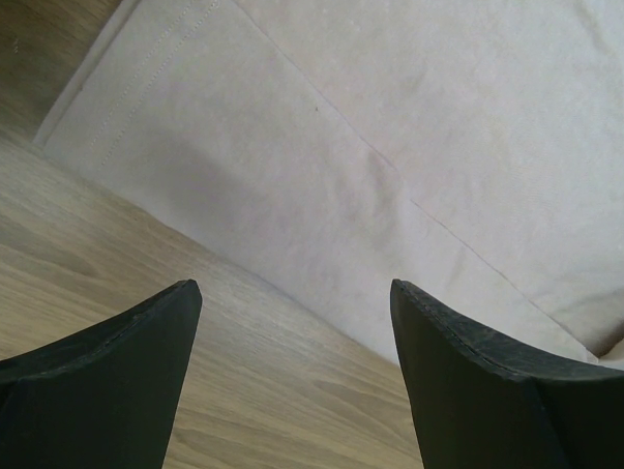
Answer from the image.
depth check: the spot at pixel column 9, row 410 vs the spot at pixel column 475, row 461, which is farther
the spot at pixel column 475, row 461
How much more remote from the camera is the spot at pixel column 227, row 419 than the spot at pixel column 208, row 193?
Depth difference is 1.8 inches.
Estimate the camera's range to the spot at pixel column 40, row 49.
Around 6.7 inches.
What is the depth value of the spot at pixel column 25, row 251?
7.4 inches.
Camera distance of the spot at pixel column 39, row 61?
Around 6.7 inches.
